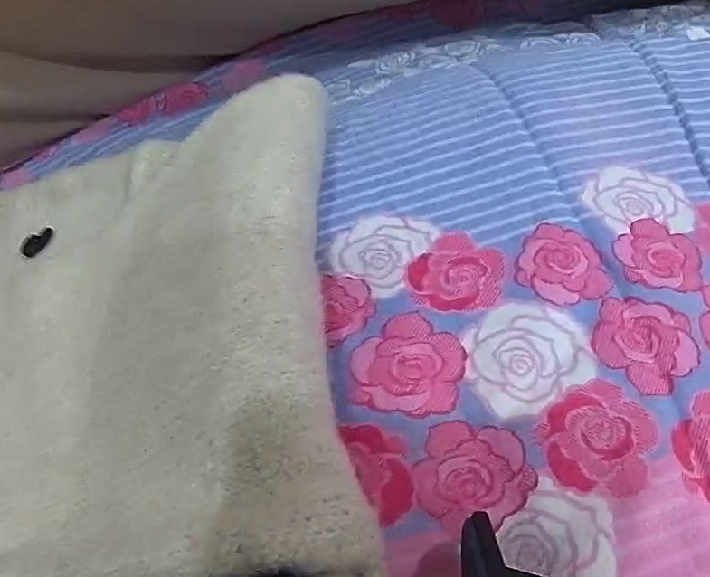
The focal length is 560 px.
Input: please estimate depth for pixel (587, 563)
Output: About 114 millimetres
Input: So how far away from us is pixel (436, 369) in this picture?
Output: About 162 millimetres
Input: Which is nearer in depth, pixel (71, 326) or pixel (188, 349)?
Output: Pixel (188, 349)
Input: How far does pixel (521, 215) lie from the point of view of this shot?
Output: About 195 millimetres
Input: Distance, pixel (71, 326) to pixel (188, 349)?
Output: About 78 millimetres
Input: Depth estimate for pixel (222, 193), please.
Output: About 182 millimetres
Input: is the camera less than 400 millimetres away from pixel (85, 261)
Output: Yes
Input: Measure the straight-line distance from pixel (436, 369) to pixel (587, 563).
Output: About 71 millimetres
